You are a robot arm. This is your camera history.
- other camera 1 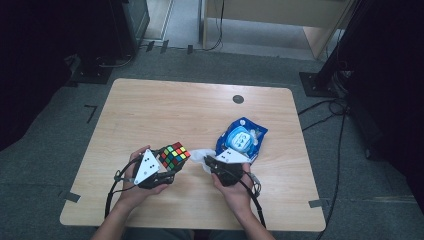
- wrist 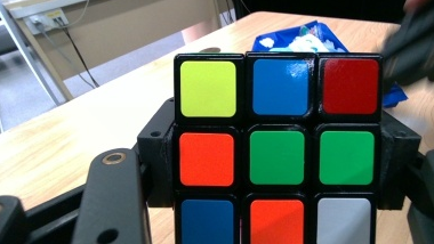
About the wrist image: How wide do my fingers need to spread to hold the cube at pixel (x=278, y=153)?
1.5cm
